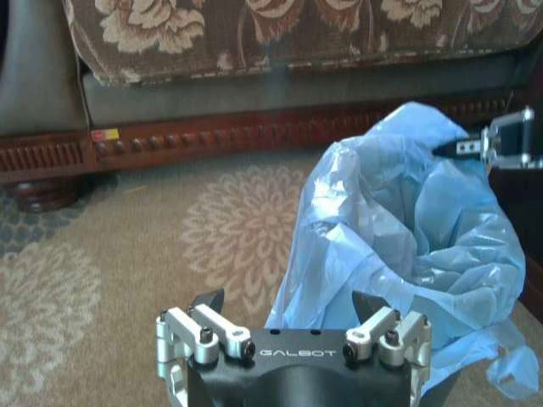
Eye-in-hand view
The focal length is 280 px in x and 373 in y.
Prompt: Checking: how far is the bag near (391, 246) from my camera right now? A rough figure will do. Reply in plain English.
Response: The camera is separated from the bag near (391, 246) by 300 mm.

Prompt: Say the depth of the surface at (144, 183). A rough figure will do. Reply in plain English.
Response: The photo places the surface at (144, 183) at a depth of 806 mm.

Prompt: Give an estimate of the distance between the surface at (86, 150) and the surface at (433, 154). A rough figure will do. Reply in plain English.
Response: The real-world distance between the surface at (86, 150) and the surface at (433, 154) is approximately 715 mm.

Prompt: How far does the camera sit from the surface at (489, 298)? A rough figure will do. Reply in plain English.
Response: The camera is separated from the surface at (489, 298) by 238 mm.

Prompt: what's the real distance the bag near (391, 246) to the surface at (62, 222)
A rough figure will do. Reply in plain English.
Response: The distance of the bag near (391, 246) from the surface at (62, 222) is about 754 mm.

Prompt: If I'm looking through this camera, how far away is the surface at (62, 222)? A rough figure will do. Reply in plain English.
Response: Seen from the camera, the surface at (62, 222) lies at a depth of 677 mm.

